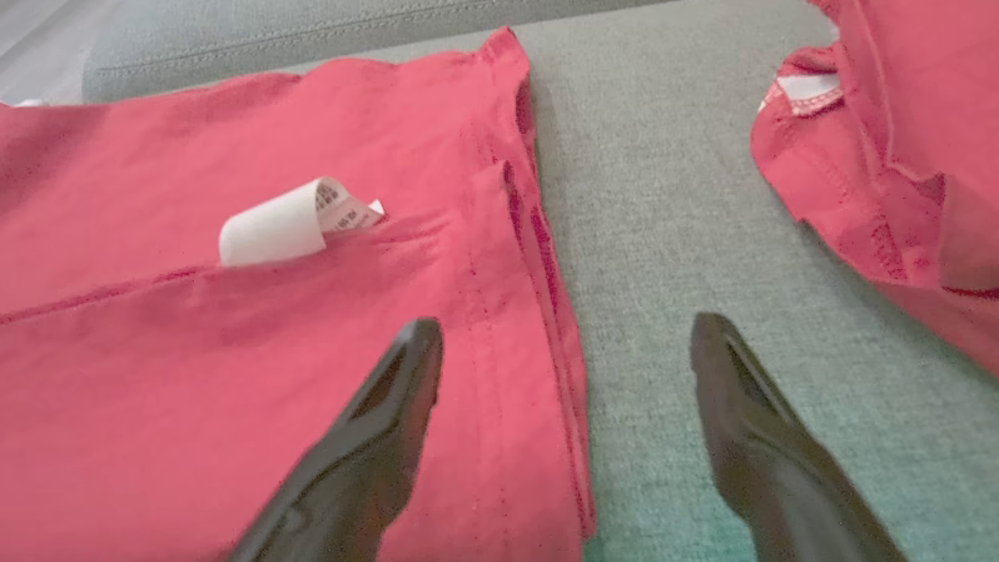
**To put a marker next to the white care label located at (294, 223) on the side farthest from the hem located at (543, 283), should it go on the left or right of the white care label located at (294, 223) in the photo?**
left

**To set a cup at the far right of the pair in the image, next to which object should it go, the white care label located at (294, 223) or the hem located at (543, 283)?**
the hem

